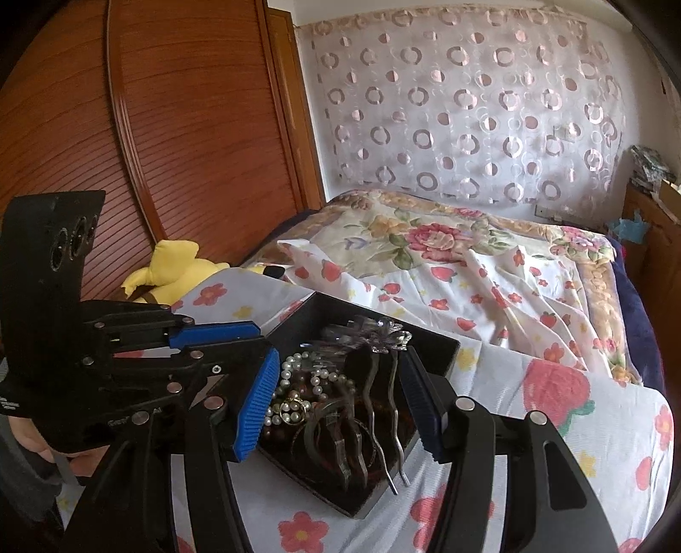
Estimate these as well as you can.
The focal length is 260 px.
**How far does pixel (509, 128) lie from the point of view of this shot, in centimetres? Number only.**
117.9

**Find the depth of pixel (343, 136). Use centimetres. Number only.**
182.7

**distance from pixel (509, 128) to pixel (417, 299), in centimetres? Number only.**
145.3

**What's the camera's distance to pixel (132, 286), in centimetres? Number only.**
49.3

